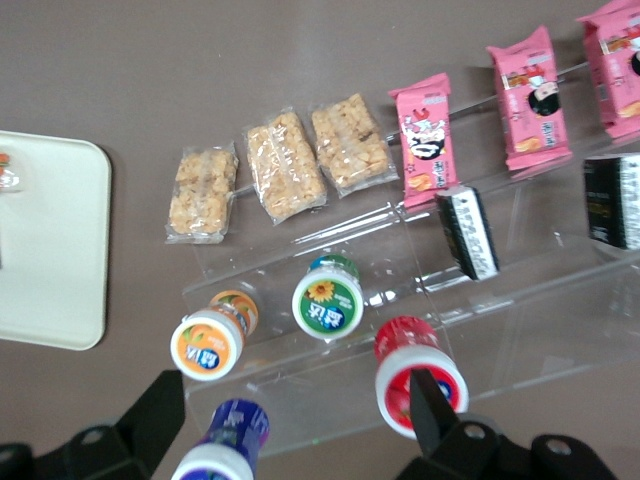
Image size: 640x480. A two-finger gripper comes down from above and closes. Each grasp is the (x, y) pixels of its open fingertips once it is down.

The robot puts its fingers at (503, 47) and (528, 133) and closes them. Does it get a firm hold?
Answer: No

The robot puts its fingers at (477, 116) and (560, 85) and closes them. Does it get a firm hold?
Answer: Yes

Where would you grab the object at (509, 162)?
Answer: [[482, 136], [561, 97]]

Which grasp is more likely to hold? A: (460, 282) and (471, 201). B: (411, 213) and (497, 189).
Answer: B

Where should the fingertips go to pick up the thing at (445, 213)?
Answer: [[433, 240], [491, 220]]

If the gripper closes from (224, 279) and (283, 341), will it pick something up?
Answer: No

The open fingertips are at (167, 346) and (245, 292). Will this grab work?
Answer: Yes

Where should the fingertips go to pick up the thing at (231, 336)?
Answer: [[184, 302], [249, 364]]

